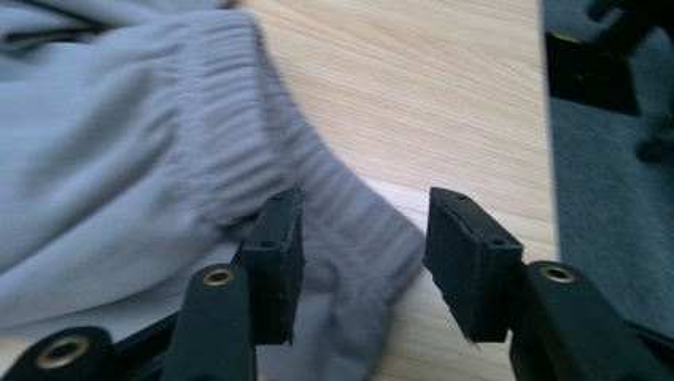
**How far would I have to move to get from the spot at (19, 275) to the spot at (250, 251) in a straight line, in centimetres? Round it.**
Close to 7 cm.

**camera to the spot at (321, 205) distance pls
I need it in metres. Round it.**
Looks like 0.13 m.

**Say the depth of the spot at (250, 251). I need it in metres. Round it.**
Roughly 0.07 m.

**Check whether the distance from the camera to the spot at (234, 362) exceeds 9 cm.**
no

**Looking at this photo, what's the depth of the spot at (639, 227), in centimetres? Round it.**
Roughly 88 cm.

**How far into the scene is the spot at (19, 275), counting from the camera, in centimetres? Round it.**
It's roughly 9 cm from the lens.

